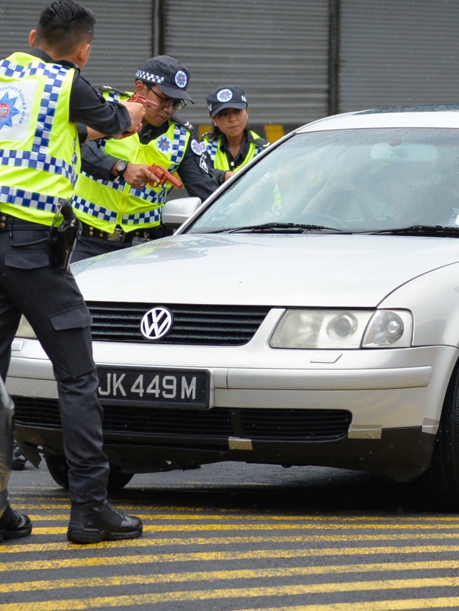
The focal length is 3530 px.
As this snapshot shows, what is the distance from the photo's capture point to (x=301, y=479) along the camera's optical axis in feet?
53.5

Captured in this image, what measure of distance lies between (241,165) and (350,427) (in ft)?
25.3

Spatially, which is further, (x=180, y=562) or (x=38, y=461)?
(x=38, y=461)

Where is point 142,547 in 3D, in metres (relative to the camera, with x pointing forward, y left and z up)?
(12.12, 0.30, -0.83)

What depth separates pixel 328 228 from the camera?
1523 centimetres

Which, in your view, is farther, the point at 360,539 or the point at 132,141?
the point at 132,141

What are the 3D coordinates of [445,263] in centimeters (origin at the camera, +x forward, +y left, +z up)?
(1365, -83, 16)

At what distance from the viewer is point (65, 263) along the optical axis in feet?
39.3

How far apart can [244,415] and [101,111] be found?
1.61 meters

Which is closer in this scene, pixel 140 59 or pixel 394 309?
pixel 394 309

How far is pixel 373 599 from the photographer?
10.6 meters

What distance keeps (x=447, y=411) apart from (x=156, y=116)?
14.9 feet

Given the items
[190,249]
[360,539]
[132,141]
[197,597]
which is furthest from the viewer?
[132,141]

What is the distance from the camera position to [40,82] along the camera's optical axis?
11888mm

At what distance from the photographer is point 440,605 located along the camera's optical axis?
10401 millimetres

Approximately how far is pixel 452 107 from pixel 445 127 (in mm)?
721

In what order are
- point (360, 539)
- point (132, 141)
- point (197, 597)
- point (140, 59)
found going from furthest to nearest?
1. point (140, 59)
2. point (132, 141)
3. point (360, 539)
4. point (197, 597)

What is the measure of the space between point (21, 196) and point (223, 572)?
155 cm

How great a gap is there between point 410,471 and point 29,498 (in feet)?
6.67

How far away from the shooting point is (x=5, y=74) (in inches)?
473

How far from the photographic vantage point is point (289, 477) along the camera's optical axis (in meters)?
16.5

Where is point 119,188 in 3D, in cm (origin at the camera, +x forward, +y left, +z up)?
(1737, 54, 58)

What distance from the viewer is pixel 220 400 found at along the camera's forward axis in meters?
13.0
